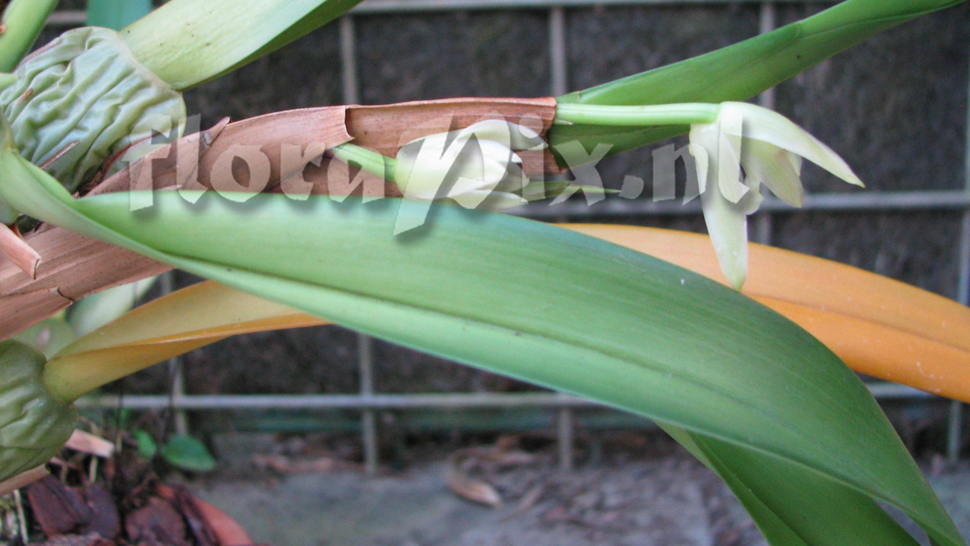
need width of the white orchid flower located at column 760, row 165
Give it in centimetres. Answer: 3.8cm
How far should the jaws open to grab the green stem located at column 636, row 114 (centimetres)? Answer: 0.4cm
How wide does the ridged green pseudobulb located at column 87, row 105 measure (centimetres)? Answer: 3.7cm
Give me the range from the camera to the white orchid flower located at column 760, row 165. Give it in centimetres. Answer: 21.8cm
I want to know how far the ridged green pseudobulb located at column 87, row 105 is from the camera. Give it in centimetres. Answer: 25.4cm
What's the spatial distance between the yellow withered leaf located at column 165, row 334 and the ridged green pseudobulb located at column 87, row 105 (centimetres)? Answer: 7.0cm
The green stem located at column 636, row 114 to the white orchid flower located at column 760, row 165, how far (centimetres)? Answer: 2.9cm
